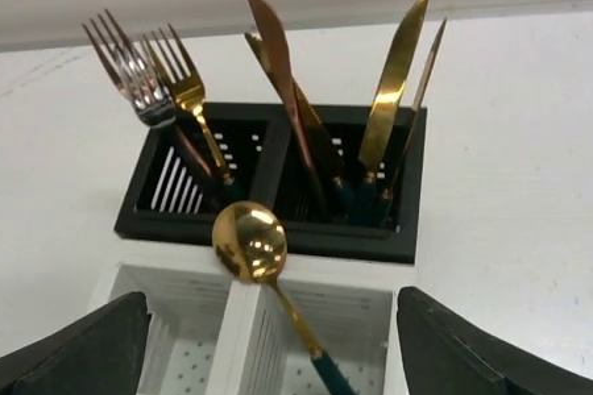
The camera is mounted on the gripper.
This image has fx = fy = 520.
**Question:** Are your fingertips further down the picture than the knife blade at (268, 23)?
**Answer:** Yes.

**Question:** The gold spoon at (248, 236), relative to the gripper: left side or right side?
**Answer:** Left.

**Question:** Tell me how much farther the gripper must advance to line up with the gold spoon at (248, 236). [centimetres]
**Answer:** 10.4 centimetres.

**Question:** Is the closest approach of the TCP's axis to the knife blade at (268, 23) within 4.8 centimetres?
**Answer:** Yes.

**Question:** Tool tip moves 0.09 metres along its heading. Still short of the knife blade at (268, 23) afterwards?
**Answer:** Yes.

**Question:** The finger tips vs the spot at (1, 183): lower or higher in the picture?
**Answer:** Lower.

